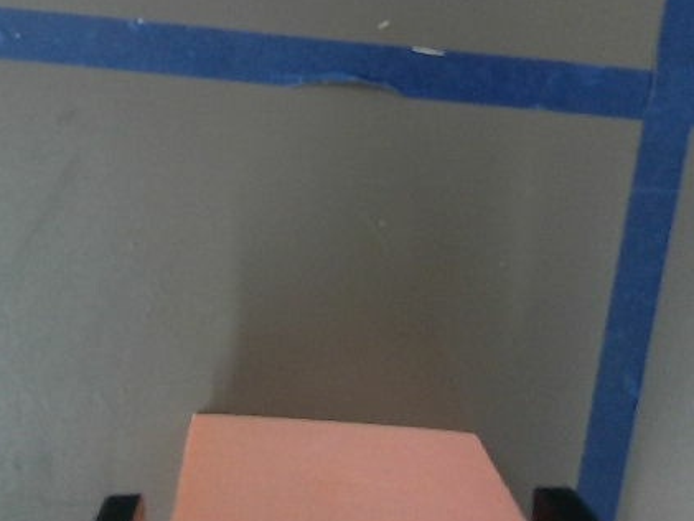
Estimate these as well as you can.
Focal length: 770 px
**How much distance separates the camera from the point at <167, 396>? Reply in plain English.**
The z-distance from the camera to the point at <167, 396> is 16.5 cm.

**What is the distance between the camera and the point at <312, 137>? Reply in plain English.**
The camera's distance to the point at <312, 137> comes out to 15.6 cm.

**Can you tell how far the point at <399, 56> is from the camera? Reply in plain English.**
The camera's distance to the point at <399, 56> comes out to 15.4 cm.

**In this picture, how far from the camera is the point at <647, 366>? Reply in plain English.**
The camera is separated from the point at <647, 366> by 17.3 cm.

